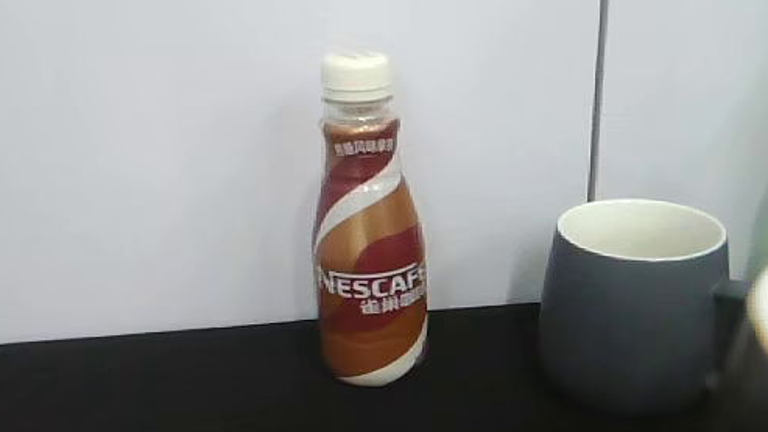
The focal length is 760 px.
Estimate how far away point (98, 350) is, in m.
0.432
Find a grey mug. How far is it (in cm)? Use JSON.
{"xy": [637, 269], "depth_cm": 33.4}
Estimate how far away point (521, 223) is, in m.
0.455
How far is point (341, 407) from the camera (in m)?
0.377
